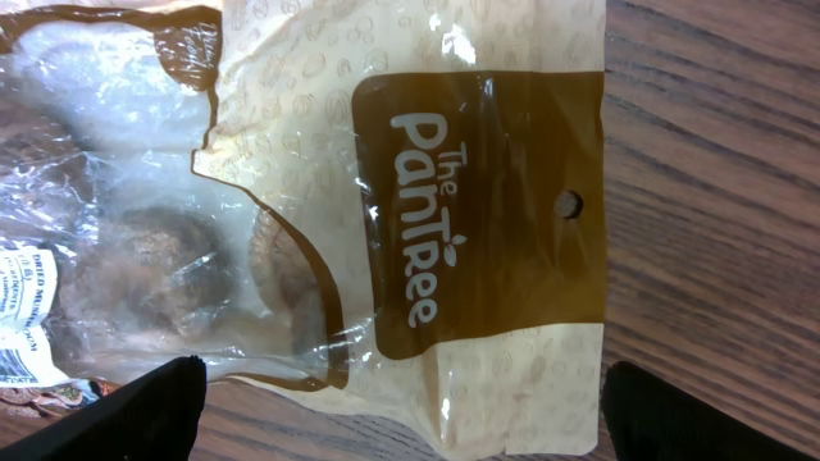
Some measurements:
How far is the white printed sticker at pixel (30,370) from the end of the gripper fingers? Around 4.9 in to the white printed sticker at pixel (30,370).
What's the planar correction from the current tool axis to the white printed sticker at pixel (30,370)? The sideways and vertical offset from the gripper's axis to the white printed sticker at pixel (30,370) is 4.7 in to the left and 0.9 in down.
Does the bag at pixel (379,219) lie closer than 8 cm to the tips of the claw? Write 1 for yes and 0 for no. 1
